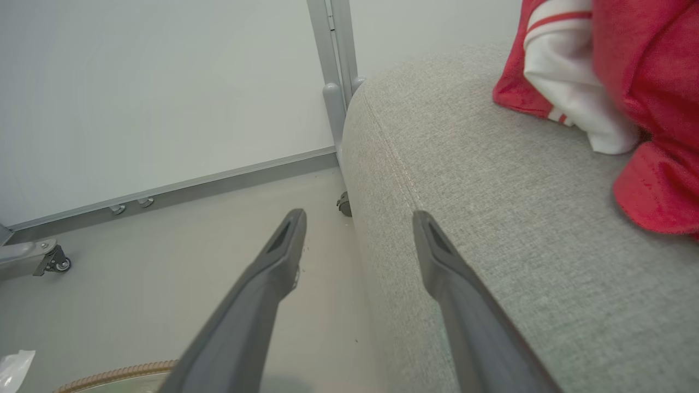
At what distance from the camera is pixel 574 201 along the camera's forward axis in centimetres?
12.8

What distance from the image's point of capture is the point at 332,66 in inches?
22.89

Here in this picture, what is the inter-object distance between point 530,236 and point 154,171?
79.2 cm

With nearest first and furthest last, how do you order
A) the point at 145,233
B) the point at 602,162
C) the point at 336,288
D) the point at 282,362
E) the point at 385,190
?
the point at 602,162, the point at 385,190, the point at 282,362, the point at 336,288, the point at 145,233

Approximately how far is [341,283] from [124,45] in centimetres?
60.9

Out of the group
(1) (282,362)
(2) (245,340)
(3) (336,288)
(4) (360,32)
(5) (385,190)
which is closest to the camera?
(2) (245,340)

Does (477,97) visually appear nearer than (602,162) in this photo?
No

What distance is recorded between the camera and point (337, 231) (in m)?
0.59

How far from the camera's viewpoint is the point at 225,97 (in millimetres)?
585

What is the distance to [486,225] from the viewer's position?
0.14 metres

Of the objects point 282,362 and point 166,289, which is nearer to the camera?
point 282,362

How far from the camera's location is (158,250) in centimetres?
64.1

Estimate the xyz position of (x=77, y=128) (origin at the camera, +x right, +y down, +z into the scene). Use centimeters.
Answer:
(-59.3, -15.0, 56.5)

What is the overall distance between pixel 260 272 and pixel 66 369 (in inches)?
27.35

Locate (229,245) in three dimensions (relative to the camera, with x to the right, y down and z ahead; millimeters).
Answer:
(-271, 113, 615)

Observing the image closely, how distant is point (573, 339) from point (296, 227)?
0.368 feet

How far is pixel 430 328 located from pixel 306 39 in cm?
57.3

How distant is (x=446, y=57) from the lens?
0.937 feet

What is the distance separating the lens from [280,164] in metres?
0.72

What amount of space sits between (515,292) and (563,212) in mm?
47

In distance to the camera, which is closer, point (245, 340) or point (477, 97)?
point (245, 340)

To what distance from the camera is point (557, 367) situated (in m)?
0.10

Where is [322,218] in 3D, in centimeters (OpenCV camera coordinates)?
(-5.8, 5.1, 62.7)
